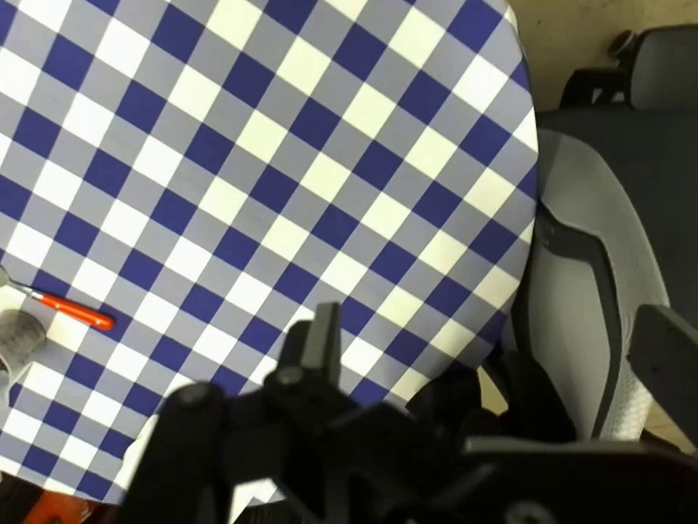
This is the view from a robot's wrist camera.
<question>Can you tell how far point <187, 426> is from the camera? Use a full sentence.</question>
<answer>The distance from the camera to point <187, 426> is 10.1 cm.</answer>
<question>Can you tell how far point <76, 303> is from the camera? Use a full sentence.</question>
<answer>The distance from the camera to point <76, 303> is 65.7 cm.</answer>
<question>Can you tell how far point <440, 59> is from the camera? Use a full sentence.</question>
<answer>The distance from the camera to point <440, 59> is 52.9 cm.</answer>
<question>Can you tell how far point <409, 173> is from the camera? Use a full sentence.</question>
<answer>The distance from the camera to point <409, 173> is 57.4 cm.</answer>
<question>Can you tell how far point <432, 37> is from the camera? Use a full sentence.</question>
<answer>The distance from the camera to point <432, 37> is 52.3 cm.</answer>
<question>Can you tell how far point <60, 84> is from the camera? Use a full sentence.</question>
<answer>The distance from the camera to point <60, 84> is 56.4 cm.</answer>
